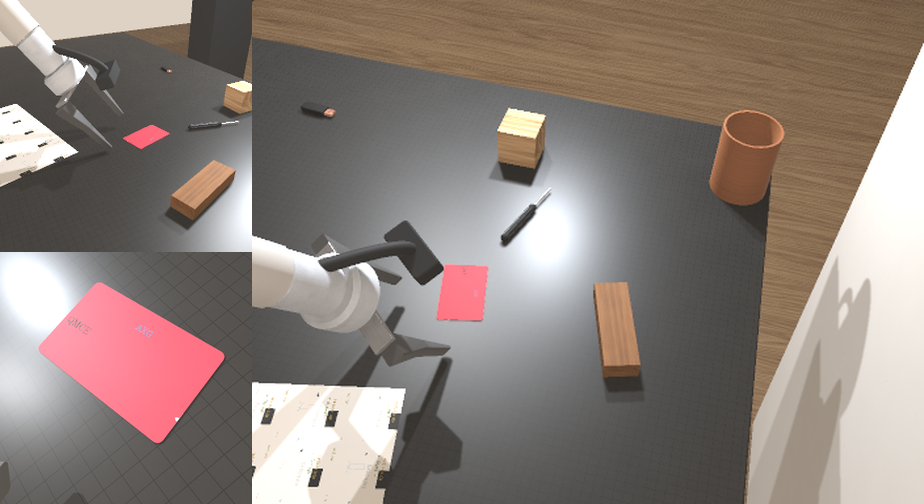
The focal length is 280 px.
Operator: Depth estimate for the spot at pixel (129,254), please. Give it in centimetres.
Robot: about 16.8 centimetres
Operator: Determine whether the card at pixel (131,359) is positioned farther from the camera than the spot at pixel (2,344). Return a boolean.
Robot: false
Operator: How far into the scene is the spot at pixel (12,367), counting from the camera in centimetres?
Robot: about 15.6 centimetres
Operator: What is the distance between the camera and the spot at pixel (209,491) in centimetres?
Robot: about 11.4 centimetres
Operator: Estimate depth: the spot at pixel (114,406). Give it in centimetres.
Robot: about 13.5 centimetres
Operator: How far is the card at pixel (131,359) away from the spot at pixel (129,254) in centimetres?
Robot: about 7.1 centimetres
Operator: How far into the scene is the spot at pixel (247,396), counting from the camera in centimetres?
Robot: about 12.4 centimetres
